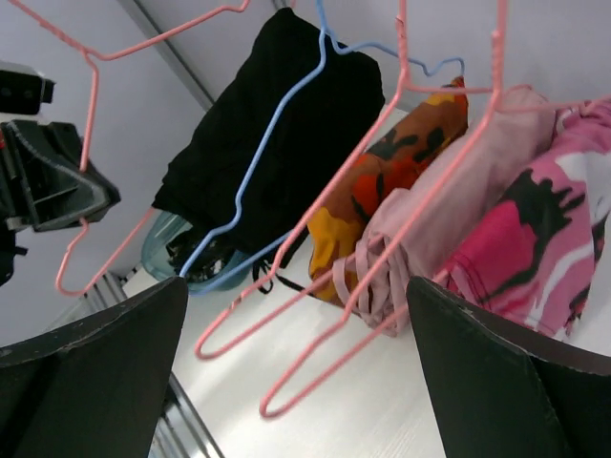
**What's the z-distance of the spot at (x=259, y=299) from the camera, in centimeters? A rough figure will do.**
70 centimeters

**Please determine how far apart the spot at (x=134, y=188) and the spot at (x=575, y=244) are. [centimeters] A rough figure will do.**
81 centimeters

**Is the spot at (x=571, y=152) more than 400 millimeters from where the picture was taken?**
no

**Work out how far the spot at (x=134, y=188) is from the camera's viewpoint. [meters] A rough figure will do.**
0.84 meters

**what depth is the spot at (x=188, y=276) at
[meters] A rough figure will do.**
0.67 meters

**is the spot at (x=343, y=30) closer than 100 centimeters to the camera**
yes

